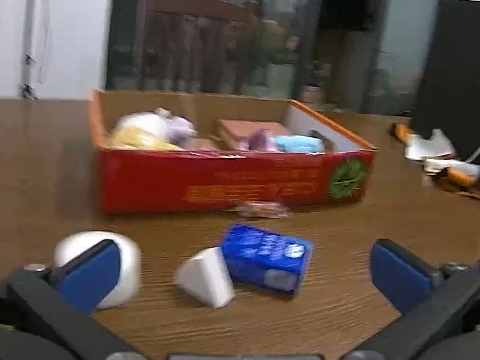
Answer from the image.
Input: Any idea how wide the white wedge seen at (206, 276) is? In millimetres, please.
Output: 40 millimetres
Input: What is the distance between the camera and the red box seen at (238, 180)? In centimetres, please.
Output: 42.9 centimetres
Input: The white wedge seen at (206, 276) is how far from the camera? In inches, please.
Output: 11.6 inches
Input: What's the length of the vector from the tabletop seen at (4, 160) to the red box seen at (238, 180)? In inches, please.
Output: 11.8 inches
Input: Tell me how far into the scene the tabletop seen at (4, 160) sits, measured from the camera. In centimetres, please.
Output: 45.5 centimetres
